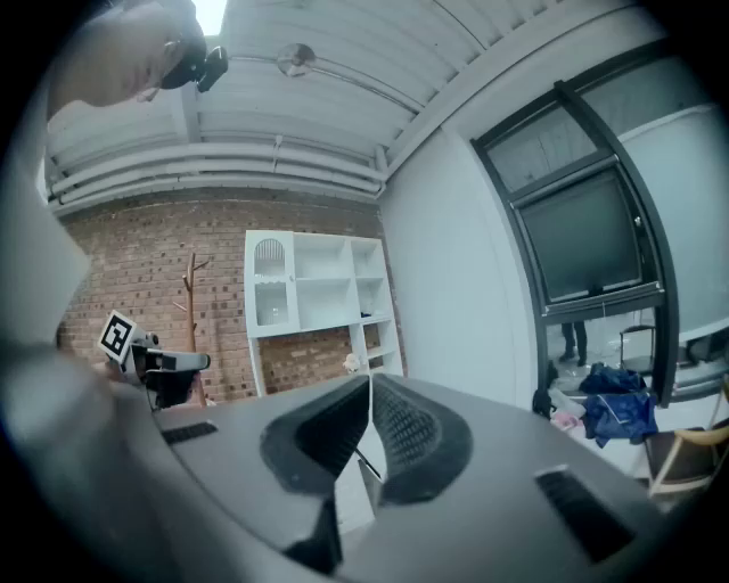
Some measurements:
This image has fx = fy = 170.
Could you estimate how much farther the point at (x=390, y=329) is from the camera than the point at (x=521, y=364) (centimetres)? Digits only. 57.7
Could you estimate how much farther the point at (x=424, y=213) is from the camera than the point at (x=262, y=259) (centimetres)? Digits only. 42.4
Could you estimate how much farther the point at (x=333, y=132) is from the camera than the point at (x=498, y=382) (centimetres)? Digits only. 35.4
Depth to the point at (x=230, y=263), please. Answer in centimetres. Digits only. 108.9
